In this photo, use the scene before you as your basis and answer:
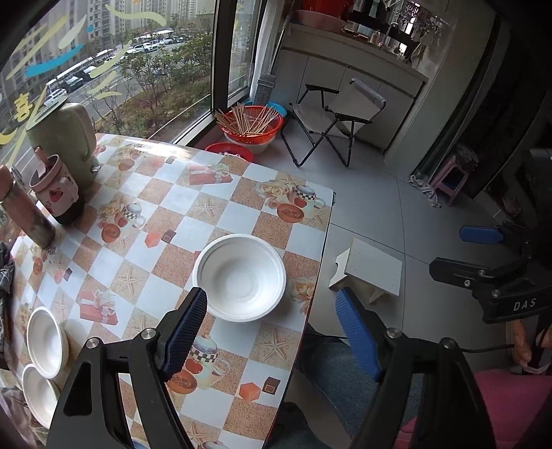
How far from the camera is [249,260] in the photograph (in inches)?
13.17

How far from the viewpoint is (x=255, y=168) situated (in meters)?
0.453

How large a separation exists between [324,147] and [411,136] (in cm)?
72.0

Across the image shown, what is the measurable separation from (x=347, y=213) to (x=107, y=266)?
1.164 metres

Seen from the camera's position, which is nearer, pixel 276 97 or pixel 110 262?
pixel 110 262

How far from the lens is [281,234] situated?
380 millimetres

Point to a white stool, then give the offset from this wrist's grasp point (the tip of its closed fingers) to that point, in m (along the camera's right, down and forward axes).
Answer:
(371, 269), offset (0.403, 0.105, 0.651)

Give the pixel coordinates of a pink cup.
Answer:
(55, 187)

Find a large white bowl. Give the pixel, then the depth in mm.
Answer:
(240, 277), 325 mm

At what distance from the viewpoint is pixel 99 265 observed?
293 mm

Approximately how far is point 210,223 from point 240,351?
224 mm

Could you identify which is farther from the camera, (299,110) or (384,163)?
(384,163)

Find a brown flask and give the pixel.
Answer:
[24, 211]

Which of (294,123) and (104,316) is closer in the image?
(104,316)

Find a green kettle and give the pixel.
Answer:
(66, 138)

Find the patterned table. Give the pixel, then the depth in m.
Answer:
(173,193), 0.396 m

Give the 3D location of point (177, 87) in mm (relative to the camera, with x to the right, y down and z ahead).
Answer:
(-474, -744, 803)

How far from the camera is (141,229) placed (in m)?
0.345

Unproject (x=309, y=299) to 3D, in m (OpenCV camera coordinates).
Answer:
(0.060, 0.103, 0.324)

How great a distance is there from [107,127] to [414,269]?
5.511ft

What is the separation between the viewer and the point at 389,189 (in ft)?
4.500

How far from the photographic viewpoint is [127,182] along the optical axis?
39.6 centimetres

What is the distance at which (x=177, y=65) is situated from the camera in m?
0.696
